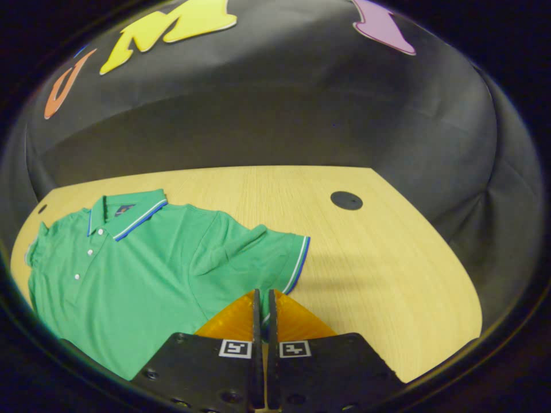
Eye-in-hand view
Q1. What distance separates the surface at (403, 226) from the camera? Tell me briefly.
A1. The depth of the surface at (403, 226) is 0.222 meters.

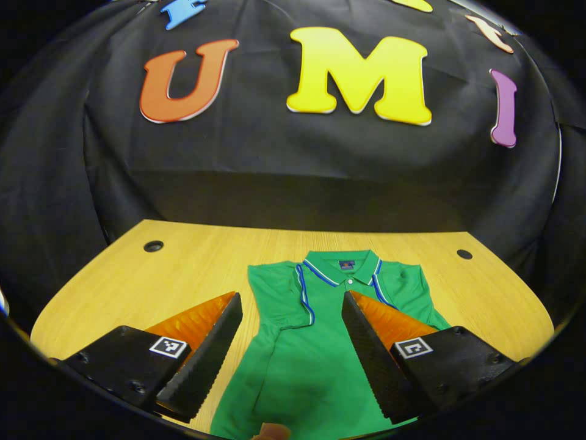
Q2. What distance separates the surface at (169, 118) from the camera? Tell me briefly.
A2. The depth of the surface at (169, 118) is 0.369 meters.

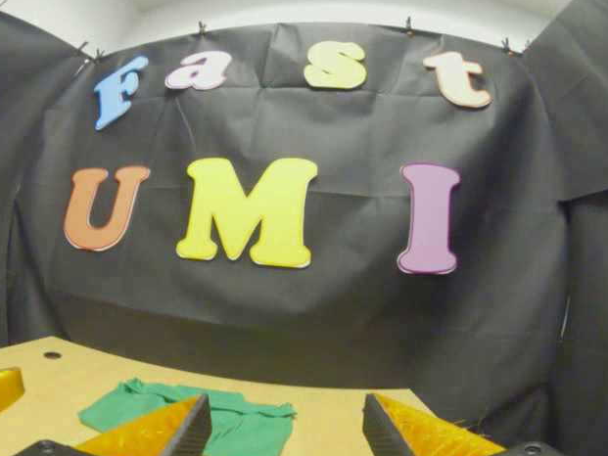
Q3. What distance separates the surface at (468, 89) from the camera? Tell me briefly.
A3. The depth of the surface at (468, 89) is 0.821 meters.

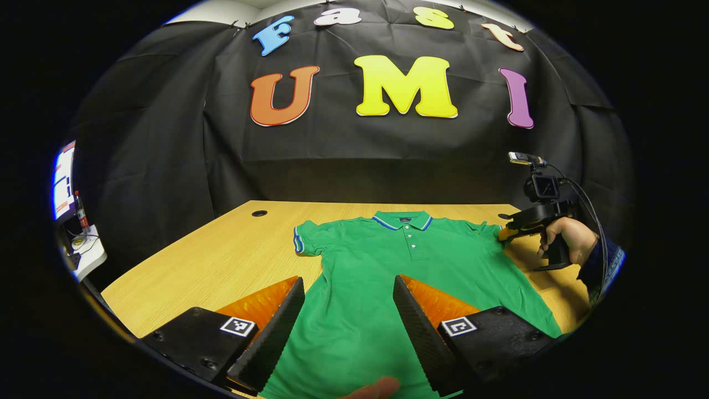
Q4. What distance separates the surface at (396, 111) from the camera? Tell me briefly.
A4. The depth of the surface at (396, 111) is 0.476 meters.

